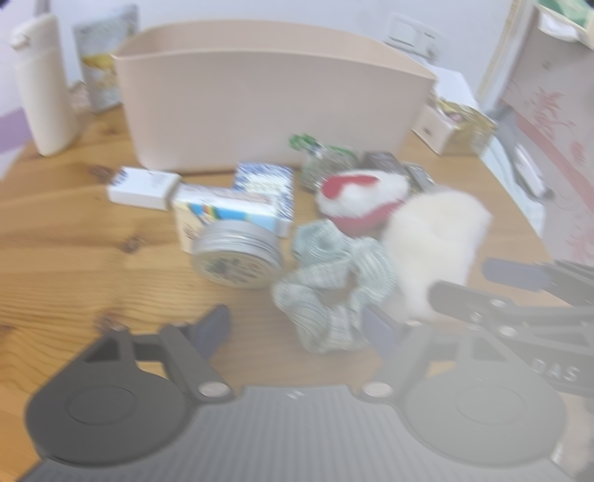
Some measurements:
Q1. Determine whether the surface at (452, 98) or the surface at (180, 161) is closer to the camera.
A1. The surface at (180, 161)

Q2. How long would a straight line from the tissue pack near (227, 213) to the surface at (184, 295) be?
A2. 62 millimetres

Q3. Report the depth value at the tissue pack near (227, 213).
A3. 156 millimetres

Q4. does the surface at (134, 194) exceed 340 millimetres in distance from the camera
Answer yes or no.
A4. No

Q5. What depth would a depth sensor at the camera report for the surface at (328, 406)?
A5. 55 millimetres

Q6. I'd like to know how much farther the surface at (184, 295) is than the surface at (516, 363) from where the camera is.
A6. 110 millimetres

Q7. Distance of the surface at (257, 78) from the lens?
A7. 163 millimetres

